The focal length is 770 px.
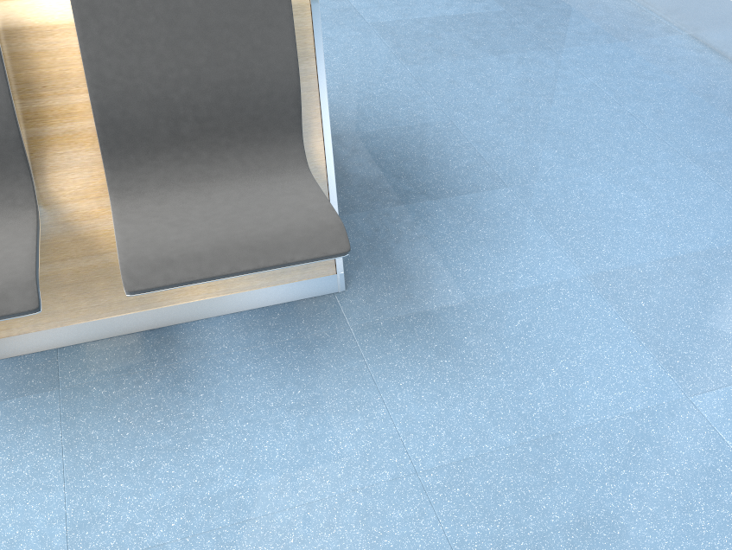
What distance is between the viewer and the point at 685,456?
178 centimetres

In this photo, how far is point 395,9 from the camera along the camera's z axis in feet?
12.6

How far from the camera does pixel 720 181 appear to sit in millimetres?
2709

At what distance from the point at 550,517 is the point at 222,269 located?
0.88 meters

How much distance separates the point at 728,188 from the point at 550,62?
1081mm

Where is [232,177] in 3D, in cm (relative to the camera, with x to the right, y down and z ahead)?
(-33, -24, 191)

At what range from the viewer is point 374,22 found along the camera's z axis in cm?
368

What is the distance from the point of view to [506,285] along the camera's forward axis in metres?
2.23

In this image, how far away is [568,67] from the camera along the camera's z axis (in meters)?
3.38

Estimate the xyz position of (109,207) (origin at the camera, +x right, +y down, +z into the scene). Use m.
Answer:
(-0.63, -0.17, 1.90)

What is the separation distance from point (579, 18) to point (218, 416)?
9.69 ft

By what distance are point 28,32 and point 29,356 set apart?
788 millimetres

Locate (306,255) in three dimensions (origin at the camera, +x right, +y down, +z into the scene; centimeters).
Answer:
(-13, -4, 169)

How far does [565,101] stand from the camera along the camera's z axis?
3132 millimetres

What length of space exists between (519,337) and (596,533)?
0.58m

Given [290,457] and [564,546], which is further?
[290,457]

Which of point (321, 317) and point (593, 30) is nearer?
point (321, 317)

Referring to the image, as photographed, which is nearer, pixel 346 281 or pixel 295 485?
pixel 295 485

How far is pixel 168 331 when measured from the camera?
203 cm

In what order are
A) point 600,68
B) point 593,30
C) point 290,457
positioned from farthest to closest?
1. point 593,30
2. point 600,68
3. point 290,457

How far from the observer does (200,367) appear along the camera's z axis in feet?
6.37

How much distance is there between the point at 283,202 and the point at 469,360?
2.08 ft

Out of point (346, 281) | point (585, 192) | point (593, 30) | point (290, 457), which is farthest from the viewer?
point (593, 30)
